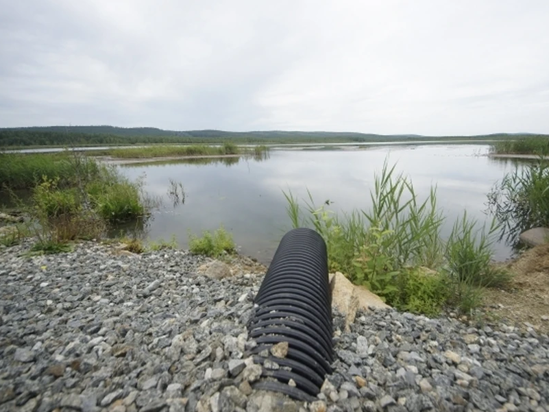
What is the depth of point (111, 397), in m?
1.442
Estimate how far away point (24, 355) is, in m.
1.758
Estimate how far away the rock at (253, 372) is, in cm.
151.6
